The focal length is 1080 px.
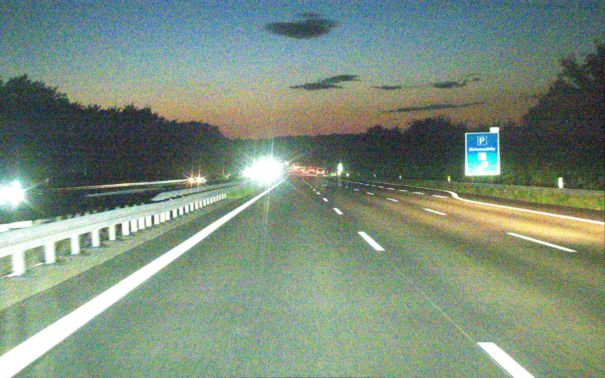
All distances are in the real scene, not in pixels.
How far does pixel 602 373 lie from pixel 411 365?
146 centimetres

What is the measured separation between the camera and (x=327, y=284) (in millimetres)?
14606

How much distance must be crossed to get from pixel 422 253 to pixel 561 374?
11.7 m

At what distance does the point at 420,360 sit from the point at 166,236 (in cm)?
1668

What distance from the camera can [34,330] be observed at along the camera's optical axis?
10447 mm

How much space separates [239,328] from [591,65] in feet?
162

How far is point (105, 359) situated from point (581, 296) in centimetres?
681

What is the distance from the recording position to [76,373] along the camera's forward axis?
826 cm

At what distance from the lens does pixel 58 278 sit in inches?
610

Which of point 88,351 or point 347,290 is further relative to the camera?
point 347,290

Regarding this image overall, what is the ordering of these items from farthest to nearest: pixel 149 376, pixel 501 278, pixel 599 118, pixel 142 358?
pixel 599 118 → pixel 501 278 → pixel 142 358 → pixel 149 376

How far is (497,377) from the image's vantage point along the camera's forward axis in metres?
8.07

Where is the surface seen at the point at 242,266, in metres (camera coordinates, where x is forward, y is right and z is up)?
(17.22, -0.92, -1.29)

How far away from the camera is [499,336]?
1014 cm

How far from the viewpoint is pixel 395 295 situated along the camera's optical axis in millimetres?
13405

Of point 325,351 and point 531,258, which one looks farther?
point 531,258

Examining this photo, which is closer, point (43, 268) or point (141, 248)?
point (43, 268)

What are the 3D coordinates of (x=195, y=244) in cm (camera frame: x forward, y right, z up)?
(2251, -219, -123)

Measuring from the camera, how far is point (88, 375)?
321 inches

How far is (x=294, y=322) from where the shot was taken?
35.9 feet

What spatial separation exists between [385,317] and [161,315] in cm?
238

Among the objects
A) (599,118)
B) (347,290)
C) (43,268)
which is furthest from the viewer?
(599,118)

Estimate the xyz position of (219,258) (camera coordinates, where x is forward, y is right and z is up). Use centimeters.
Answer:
(1882, -142, -127)
